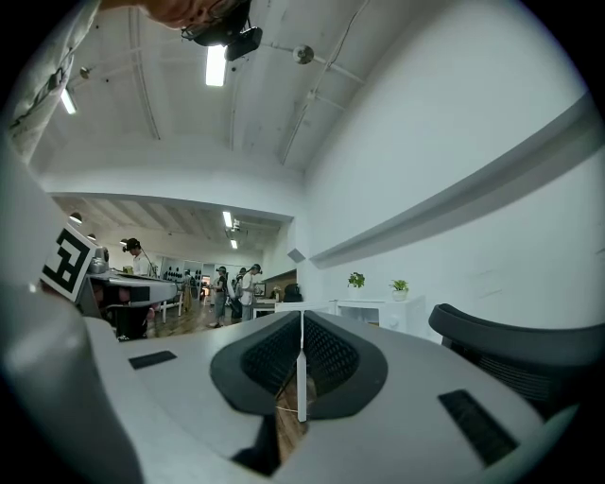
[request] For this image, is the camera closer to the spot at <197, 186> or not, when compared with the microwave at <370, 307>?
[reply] No.
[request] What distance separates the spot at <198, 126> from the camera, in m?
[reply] 1.69
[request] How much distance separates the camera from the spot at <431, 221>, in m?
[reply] 0.68
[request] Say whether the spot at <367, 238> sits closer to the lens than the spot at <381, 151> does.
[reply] No.
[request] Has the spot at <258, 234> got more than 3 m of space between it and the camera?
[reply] Yes.
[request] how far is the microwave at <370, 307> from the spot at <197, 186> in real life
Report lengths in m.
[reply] 2.45
